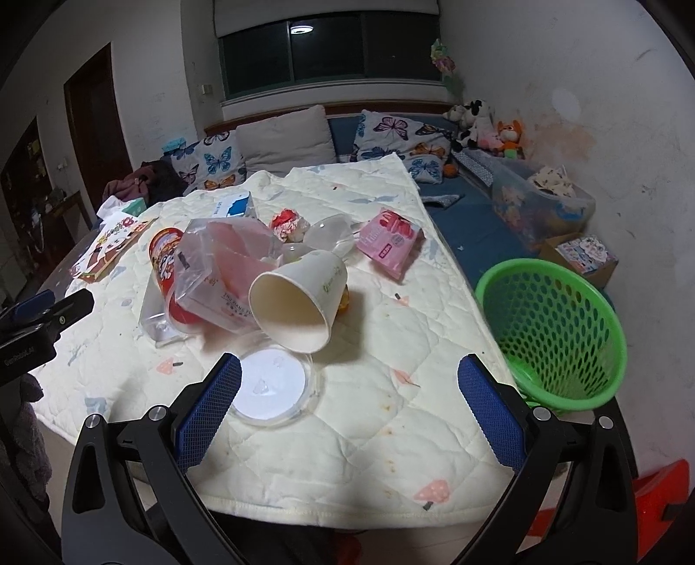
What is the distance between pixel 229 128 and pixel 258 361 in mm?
2224

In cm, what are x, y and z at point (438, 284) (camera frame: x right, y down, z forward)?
(10.5, 0.5, 30.5)

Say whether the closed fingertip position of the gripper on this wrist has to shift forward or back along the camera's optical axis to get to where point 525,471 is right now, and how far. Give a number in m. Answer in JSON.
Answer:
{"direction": "back", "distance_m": 0.088}

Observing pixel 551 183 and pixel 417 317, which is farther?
pixel 551 183

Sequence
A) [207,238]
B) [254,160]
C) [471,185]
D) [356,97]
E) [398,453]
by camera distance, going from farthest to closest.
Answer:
[356,97] > [254,160] > [471,185] > [207,238] > [398,453]

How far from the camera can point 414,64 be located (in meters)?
1.81

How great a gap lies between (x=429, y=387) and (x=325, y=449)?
101mm

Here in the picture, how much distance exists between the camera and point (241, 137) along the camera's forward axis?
4.791ft

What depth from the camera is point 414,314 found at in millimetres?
274

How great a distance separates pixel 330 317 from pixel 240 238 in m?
0.10

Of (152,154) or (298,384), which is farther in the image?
(152,154)

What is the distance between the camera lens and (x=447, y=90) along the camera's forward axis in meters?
1.84

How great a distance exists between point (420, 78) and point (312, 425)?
2701 millimetres

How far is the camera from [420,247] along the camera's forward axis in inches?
14.25

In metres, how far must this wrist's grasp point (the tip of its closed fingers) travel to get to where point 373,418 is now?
0.10

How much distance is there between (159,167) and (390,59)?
2.15 metres

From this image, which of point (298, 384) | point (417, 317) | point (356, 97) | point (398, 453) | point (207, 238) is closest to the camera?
point (398, 453)

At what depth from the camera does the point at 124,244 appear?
475 mm

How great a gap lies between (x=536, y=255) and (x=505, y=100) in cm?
102.1

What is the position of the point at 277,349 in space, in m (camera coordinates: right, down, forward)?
(-0.071, 0.068, 0.250)

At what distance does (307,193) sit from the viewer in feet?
1.79

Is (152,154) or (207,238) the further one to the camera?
(152,154)

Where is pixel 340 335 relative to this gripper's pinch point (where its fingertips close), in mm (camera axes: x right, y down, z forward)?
(-10, 18, 132)

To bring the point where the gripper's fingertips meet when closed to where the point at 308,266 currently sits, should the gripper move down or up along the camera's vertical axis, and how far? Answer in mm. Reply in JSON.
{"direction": "up", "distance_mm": 48}

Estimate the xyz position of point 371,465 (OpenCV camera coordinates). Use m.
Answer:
(0.016, 0.135, 0.162)

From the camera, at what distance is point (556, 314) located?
15.17 inches

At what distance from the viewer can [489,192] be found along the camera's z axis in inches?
45.46
